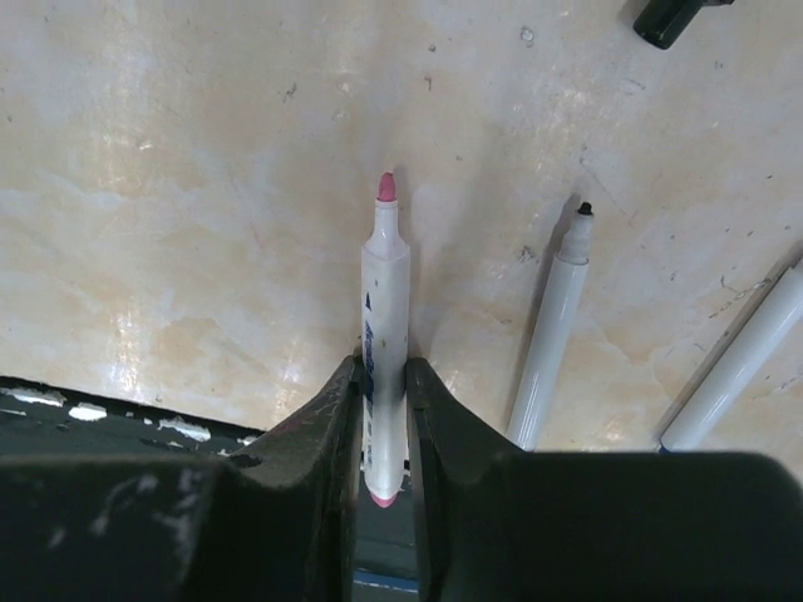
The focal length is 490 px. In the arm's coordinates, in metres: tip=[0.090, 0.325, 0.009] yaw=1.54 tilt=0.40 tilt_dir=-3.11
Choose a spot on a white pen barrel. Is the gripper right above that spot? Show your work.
White pen barrel: pixel (779, 312)
Going straight down, the gripper lands at: (389, 371)
Error right in the image ≈ 0.106 m
Error up in the image ≈ 0.024 m
Image right, in the arm's axes = (cos(yaw), sin(yaw)) = (cos(1.54), sin(1.54)) = (0.031, 1.000)
Image up, in the arm's axes = (-sin(yaw), cos(yaw)) = (-1.000, 0.031)
Move = error right × image right + error up × image up = 0.106 × (0.031, 1.000) + 0.024 × (-1.000, 0.031) = (-0.021, 0.107) m
Target = tip + move = (0.090, 0.325) + (-0.021, 0.107) = (0.069, 0.432) m
Distance to move = √((-0.021)² + 0.107²) = 0.109 m
Lined up (within 0.02 m)? 0.109 ≥ 0.02, so no
